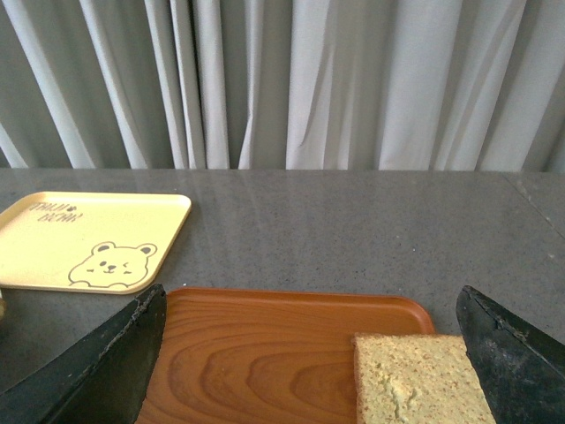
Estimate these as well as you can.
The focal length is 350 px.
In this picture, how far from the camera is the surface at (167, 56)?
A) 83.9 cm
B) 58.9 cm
B)
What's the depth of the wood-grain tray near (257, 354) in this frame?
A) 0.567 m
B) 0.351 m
B)
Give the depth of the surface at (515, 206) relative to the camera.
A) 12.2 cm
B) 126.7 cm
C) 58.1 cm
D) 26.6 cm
C)
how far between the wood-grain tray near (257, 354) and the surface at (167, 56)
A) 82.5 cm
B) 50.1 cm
B)
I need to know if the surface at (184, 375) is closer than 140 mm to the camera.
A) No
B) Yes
A)
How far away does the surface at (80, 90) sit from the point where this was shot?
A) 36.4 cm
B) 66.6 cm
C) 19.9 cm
B)
